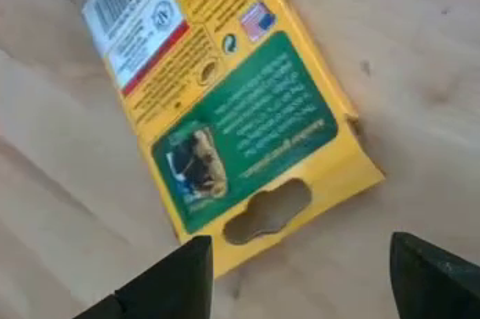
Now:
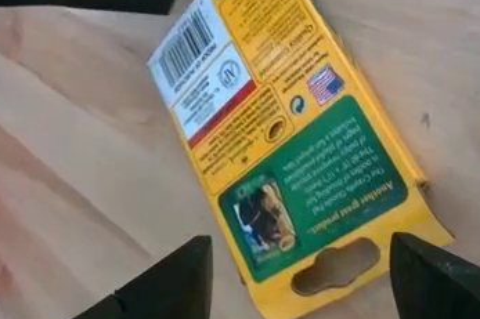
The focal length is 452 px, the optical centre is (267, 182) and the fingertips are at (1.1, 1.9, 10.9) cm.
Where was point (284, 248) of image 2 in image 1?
[217, 196]
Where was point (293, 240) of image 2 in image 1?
[226, 187]
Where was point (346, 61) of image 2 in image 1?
out of view
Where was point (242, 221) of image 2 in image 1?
[175, 170]
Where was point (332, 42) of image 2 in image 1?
out of view
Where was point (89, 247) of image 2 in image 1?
[33, 210]
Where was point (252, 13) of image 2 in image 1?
out of view
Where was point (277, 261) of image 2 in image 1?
[209, 210]
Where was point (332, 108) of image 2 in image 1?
[264, 45]
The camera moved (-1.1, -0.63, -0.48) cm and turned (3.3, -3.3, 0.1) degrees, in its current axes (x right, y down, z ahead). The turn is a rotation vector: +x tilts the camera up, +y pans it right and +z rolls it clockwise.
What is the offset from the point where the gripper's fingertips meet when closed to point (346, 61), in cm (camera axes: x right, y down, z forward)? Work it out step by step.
In image 1: out of view, so can't triangulate
Depth ≈ 12.5 cm
Right of the camera = (x - centre x) · depth / focal length = (346 - 267) · 12.5 / 452 = 2.2 cm
Down from the camera = (y - centre y) · depth / focal length = (61 - 182) · 12.5 / 452 = -3.3 cm
Offset = (right, down, depth) - fingertips = (2.2, -3.3, 12.5) - (1.1, 1.9, 10.9) = (1.1, -5.2, 1.6) cm
If I closed now, would that point be between the fingertips? no
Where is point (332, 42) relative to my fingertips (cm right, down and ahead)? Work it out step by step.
In image 1: out of view, so can't triangulate
Depth ≈ 12.7 cm
Right of the camera = (x - centre x) · depth / focal length = (332 - 267) · 12.7 / 452 = 1.8 cm
Down from the camera = (y - centre y) · depth / focal length = (42 - 182) · 12.7 / 452 = -3.9 cm
Offset = (right, down, depth) - fingertips = (1.8, -3.9, 12.7) - (1.1, 1.9, 10.9) = (0.7, -5.8, 1.8) cm
If I closed now, would that point be between the fingertips? no
